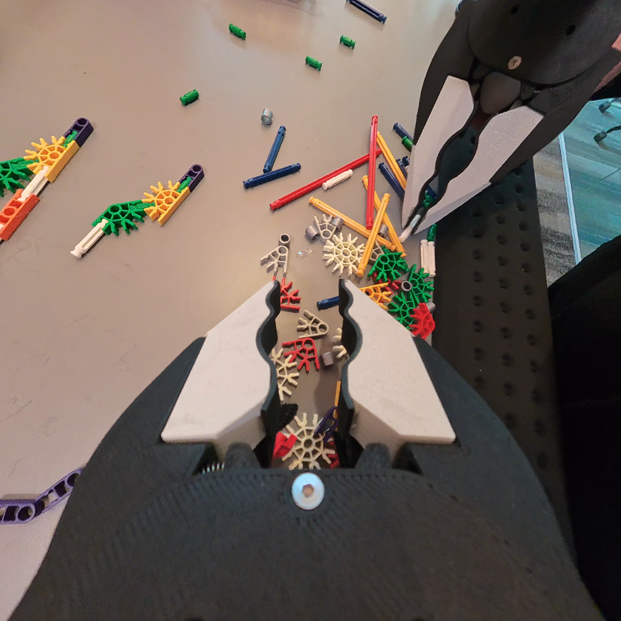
the spot at pixel (284, 84) camera range: 267mm.
Euclidean the spot at pixel (179, 80)–the spot at pixel (13, 561): 367mm.
the spot at pixel (109, 416) z-depth: 163mm.
the spot at pixel (8, 362) depth value: 162mm.
depth to the spot at pixel (601, 125): 2050mm.
closest to lens, the spot at pixel (13, 561) or the spot at pixel (179, 80): The spot at pixel (13, 561).
point-to-point distance the spot at pixel (565, 387)–the spot at pixel (109, 416): 321mm.
the spot at pixel (565, 387) range from camera: 198mm.
